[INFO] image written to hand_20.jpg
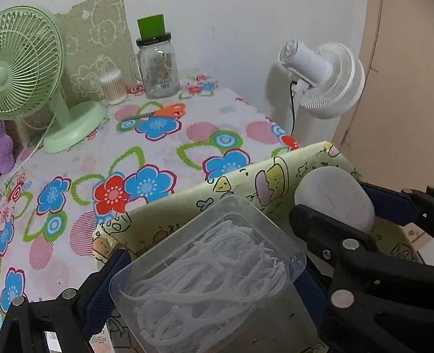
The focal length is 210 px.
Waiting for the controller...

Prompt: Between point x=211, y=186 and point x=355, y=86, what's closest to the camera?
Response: point x=211, y=186

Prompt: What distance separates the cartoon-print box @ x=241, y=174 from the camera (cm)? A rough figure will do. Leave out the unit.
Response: 14

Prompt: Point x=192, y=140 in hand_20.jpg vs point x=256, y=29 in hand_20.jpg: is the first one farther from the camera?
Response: no

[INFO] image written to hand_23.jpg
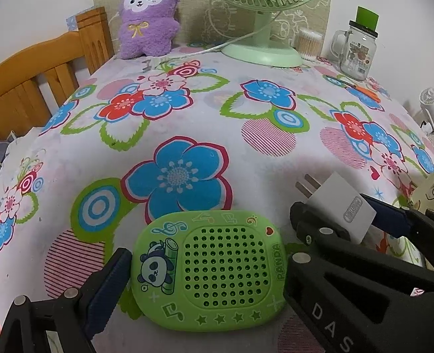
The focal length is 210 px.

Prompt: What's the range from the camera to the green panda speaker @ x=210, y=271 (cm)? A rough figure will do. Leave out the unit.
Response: 10

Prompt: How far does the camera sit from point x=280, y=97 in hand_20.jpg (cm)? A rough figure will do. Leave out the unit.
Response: 78

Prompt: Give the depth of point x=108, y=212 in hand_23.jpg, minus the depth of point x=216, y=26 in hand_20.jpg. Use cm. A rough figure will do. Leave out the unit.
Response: -34

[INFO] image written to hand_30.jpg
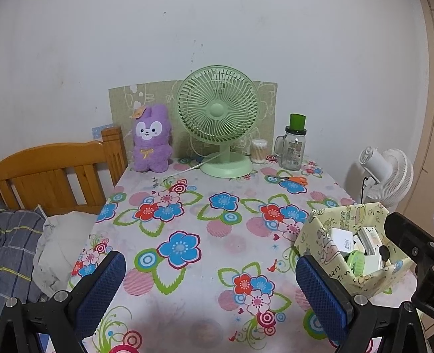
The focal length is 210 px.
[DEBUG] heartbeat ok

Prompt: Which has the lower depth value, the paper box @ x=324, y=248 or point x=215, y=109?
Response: paper box @ x=324, y=248

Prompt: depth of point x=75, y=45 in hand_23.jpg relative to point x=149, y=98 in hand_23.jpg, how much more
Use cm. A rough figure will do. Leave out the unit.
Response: 12

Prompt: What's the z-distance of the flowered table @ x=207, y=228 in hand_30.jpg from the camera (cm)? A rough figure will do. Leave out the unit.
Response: 42

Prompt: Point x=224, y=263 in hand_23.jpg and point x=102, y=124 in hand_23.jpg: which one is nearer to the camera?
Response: point x=224, y=263 in hand_23.jpg

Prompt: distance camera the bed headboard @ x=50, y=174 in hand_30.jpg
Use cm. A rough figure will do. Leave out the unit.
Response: 67

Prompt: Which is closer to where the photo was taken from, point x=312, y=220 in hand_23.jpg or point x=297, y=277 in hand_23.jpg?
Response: point x=297, y=277 in hand_23.jpg

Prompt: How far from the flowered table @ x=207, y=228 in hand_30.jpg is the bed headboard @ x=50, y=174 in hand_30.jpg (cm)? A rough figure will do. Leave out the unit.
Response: 75

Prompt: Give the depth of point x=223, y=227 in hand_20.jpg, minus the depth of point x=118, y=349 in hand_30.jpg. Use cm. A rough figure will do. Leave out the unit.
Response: -8

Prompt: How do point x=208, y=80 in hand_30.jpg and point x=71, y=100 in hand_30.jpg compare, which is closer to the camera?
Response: point x=208, y=80 in hand_30.jpg

